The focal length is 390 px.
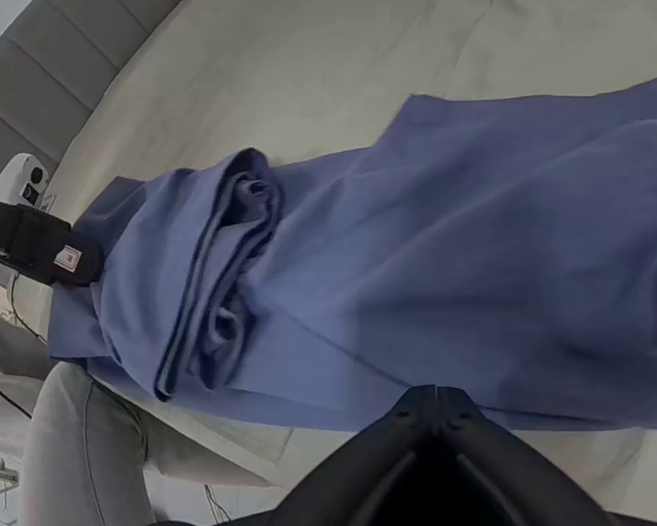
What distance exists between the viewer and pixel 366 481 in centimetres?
6.9

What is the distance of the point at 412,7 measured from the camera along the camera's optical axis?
11.19 inches

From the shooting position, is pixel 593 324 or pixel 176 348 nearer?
pixel 593 324

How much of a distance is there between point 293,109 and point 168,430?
35.8 cm

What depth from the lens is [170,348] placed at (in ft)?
0.686

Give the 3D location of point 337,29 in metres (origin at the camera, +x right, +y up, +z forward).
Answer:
(-0.001, 0.219, 0.329)

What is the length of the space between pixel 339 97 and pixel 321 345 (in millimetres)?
185

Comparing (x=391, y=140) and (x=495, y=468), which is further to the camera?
(x=391, y=140)

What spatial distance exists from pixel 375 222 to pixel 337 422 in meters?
0.097

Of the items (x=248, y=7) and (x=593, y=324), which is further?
(x=248, y=7)

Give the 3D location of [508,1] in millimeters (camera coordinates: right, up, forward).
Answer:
(126, 199, 226)

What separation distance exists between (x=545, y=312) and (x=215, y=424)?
0.196m

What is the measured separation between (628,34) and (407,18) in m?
0.181

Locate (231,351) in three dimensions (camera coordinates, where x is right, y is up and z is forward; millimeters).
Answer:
(-55, -49, 212)

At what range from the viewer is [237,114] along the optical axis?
353mm

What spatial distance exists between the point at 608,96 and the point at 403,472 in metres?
0.188

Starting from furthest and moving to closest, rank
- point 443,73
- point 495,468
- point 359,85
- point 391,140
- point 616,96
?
point 359,85 → point 443,73 → point 391,140 → point 616,96 → point 495,468

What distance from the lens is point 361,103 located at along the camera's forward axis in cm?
25.8

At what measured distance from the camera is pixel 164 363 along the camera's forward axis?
210 millimetres

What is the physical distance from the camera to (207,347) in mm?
216

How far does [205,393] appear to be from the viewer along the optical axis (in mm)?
230

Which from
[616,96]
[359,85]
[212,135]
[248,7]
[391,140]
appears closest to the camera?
[616,96]

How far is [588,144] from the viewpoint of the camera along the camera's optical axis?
13.3cm
